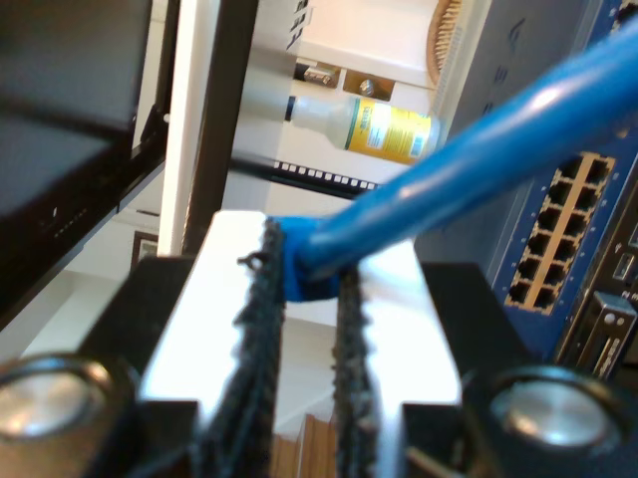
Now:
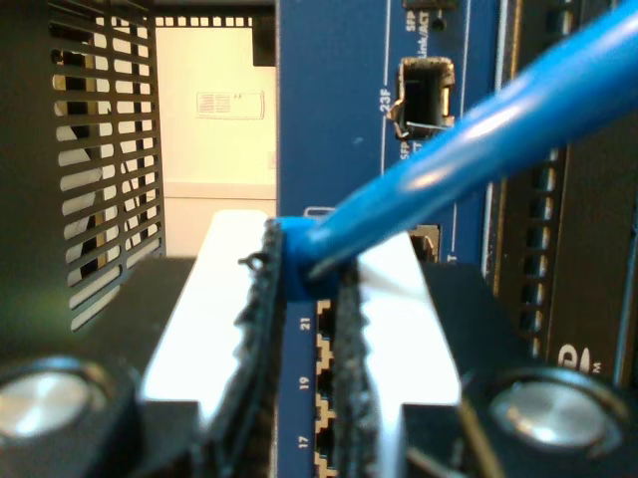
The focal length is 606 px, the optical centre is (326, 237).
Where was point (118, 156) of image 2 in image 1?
out of view
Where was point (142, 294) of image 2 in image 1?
on the gripper
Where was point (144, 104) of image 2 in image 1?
out of view
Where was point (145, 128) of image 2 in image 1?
out of view
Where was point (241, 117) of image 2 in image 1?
out of view
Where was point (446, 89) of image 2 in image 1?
out of view
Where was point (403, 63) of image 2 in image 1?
out of view
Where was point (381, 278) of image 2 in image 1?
moved
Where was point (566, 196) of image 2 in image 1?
out of view
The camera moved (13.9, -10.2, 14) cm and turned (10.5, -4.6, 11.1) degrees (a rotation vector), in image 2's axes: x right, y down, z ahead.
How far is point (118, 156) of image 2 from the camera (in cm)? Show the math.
In image 1: out of view, so can't triangulate
Depth by eye ≈ 43.4 cm
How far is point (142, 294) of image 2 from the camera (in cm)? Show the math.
In image 1: it moves with the camera, so can't triangulate
Depth by eye ≈ 8.3 cm
